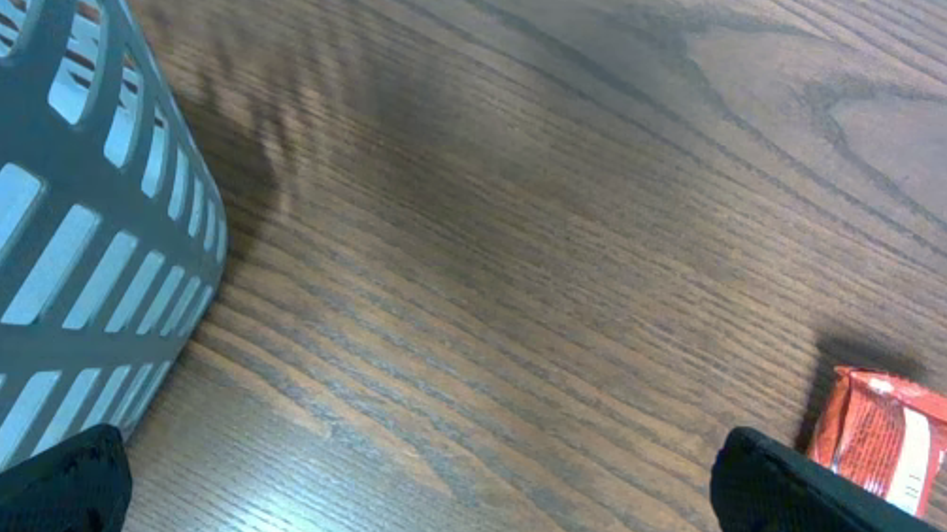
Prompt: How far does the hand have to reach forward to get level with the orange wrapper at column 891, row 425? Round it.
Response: Estimated 12 centimetres.

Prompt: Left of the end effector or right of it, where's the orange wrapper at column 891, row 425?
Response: Confirmed: right.

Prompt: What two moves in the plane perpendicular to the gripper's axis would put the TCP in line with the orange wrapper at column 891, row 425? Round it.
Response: It's 19 centimetres right and 10 centimetres down in the gripper's frame.

